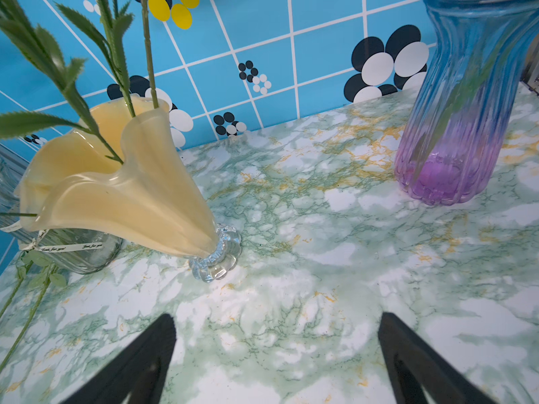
[INFO] L/R offset to the blue-purple vase at pixel (450,140): Right: 19.5 centimeters.
[INFO] L/R offset to the yellow fluted vase at pixel (117,196): Left: 12.7 centimeters.
[INFO] fingertips to the blue-purple vase at pixel (450,140) along approach axis: 18.8 centimeters.
[INFO] TCP to the yellow fluted vase at pixel (117,196) along tool axis: 10.2 centimeters.
[INFO] gripper line to the blue-purple vase at pixel (450,140), vertical (wrist cam): Up: 2.9 centimeters.
